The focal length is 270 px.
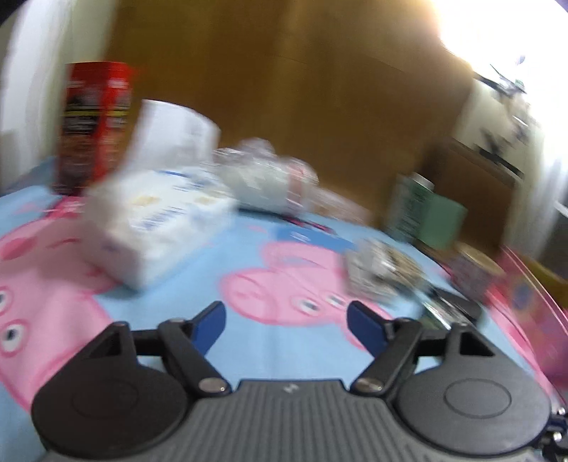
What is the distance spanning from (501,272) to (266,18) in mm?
569

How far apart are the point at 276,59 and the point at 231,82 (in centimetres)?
8.9

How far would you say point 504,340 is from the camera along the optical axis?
0.767ft

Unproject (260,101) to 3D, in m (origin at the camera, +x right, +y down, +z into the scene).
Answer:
(-0.054, -0.248, 0.410)

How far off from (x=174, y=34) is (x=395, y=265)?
1.675 feet

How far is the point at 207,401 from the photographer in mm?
53

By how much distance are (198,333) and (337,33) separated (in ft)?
1.618

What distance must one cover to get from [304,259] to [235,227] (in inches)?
3.67

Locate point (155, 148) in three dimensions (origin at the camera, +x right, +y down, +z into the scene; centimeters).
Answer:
(-9.9, -7.0, 16.7)

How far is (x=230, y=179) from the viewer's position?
1.126 feet

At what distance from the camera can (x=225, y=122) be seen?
422 millimetres

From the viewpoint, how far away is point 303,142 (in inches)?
17.80

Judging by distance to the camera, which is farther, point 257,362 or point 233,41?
point 233,41

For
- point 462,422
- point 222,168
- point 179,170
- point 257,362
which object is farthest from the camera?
point 222,168

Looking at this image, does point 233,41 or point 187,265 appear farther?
point 233,41

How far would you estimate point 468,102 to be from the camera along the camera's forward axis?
0.410 metres

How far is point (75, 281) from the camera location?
150 mm

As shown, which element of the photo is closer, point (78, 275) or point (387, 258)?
point (78, 275)

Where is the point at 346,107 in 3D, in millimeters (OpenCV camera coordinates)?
(100, -245, 424)

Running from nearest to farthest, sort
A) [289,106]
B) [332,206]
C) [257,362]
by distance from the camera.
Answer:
[257,362] → [289,106] → [332,206]

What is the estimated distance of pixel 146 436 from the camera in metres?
0.038

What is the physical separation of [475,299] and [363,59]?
1.444ft

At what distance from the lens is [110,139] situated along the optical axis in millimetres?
277
